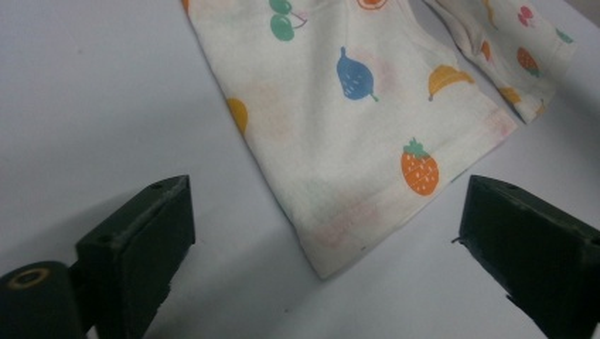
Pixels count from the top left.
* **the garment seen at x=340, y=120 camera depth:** 15 cm
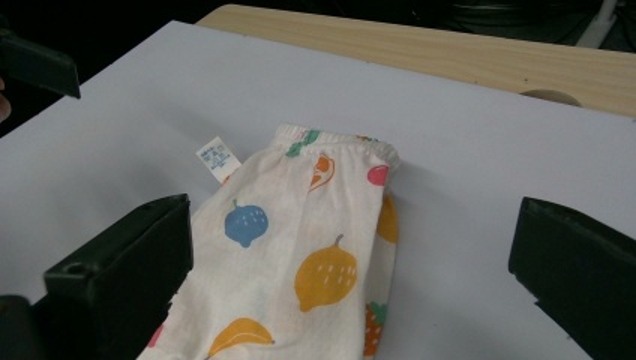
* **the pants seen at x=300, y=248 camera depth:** 17 cm
